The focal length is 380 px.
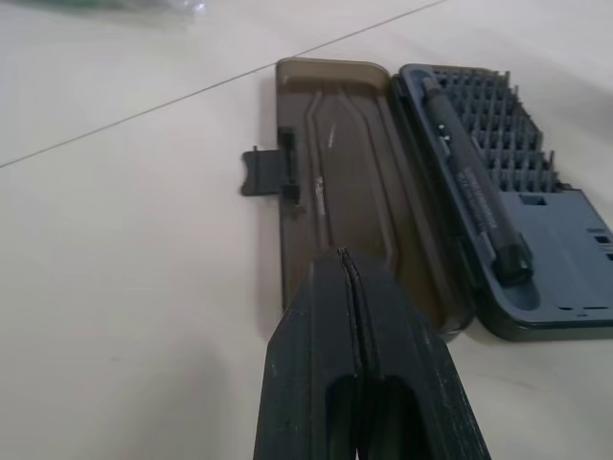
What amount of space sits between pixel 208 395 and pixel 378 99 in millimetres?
207

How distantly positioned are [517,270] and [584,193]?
110 mm

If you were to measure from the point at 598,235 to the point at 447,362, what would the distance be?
0.171m

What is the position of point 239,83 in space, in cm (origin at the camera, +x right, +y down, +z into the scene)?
(-4.6, -10.3, 26.2)

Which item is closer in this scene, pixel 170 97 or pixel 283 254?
pixel 283 254

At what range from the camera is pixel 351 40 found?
31.4 centimetres

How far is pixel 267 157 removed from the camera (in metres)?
0.207

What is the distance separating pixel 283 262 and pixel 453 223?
83 millimetres

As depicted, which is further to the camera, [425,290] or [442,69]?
[442,69]

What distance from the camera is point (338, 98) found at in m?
0.249

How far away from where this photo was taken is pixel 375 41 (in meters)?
0.317

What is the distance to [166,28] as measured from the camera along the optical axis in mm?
303

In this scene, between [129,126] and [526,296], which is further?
[129,126]

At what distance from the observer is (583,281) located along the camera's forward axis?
0.163m

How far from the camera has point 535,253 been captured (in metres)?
0.169

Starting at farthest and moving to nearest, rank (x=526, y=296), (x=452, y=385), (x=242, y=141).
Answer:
(x=242, y=141) → (x=526, y=296) → (x=452, y=385)

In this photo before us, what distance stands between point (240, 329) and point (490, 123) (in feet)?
0.617

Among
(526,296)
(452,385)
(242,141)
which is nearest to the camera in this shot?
(452,385)

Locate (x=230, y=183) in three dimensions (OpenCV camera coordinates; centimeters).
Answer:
(-4.0, -2.5, 20.1)

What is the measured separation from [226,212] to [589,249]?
17.5 centimetres

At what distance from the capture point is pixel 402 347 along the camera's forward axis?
0.062 m

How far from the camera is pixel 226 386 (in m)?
0.132

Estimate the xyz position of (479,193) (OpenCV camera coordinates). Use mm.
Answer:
(83, -18, 181)
